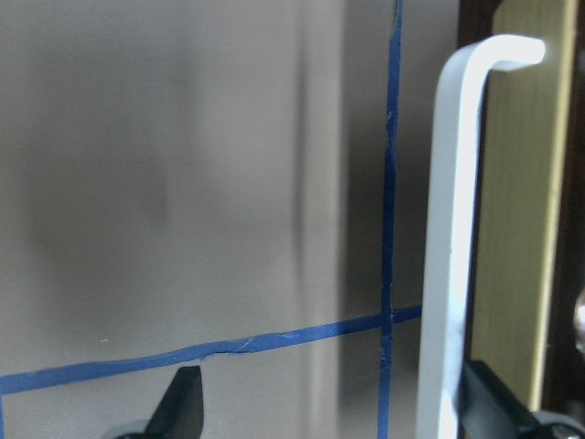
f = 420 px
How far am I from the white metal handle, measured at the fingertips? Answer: 12.4 cm
